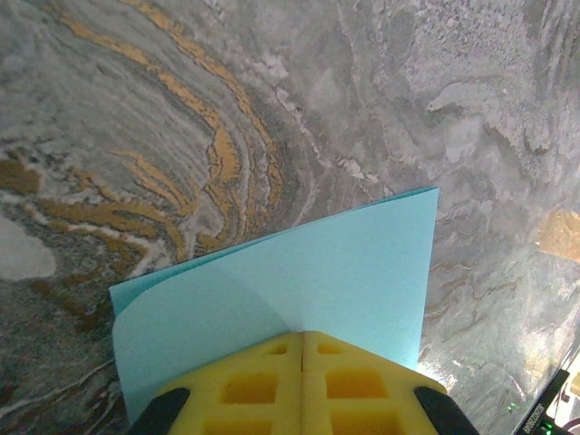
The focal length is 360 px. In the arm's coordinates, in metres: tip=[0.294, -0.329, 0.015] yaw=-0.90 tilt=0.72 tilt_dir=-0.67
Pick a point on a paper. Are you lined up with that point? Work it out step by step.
Paper: at (343, 275)
Spot straight below the gripper: (297, 349)
Gap right in the picture ≈ 0.016 m
Gap up in the picture ≈ 0.017 m
Picture right, in the arm's axes = (cos(yaw), sin(yaw)) = (cos(-0.90), sin(-0.90)) = (0.622, -0.783)
Picture up, in the arm's axes = (-sin(yaw), cos(yaw)) = (0.783, 0.622)
Move = gap right × picture right + gap up × picture up = 0.016 × (0.622, -0.783) + 0.017 × (0.783, 0.622) = (0.023, -0.002) m
Target = tip + move = (0.294, -0.329) + (0.023, -0.002) = (0.317, -0.331) m
Length of the move = √(0.023² + (-0.002)²) = 0.023 m
Lined up (within 0.02 m)? 0.023 ≥ 0.02, so no
